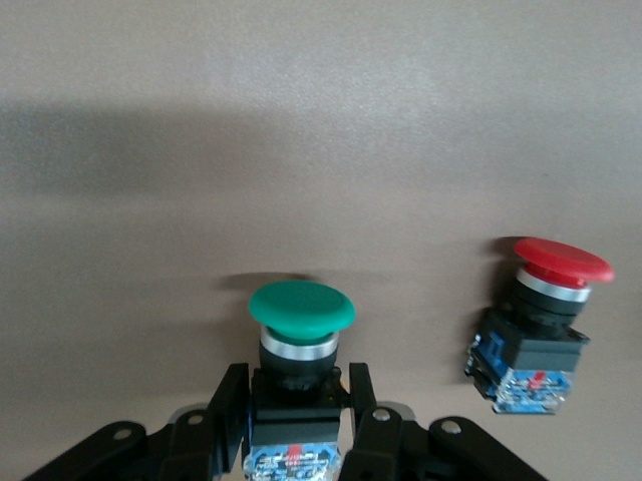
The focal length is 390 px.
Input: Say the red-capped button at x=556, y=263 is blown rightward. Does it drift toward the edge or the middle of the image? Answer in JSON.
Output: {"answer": "the edge"}
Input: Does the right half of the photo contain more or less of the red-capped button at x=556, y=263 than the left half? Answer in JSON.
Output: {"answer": "more"}
